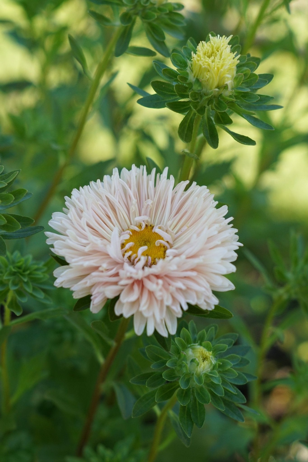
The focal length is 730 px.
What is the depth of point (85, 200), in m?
0.307
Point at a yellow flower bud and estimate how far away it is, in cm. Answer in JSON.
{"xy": [214, 64], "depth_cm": 30.4}
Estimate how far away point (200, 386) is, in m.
0.309
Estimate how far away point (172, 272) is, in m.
0.287
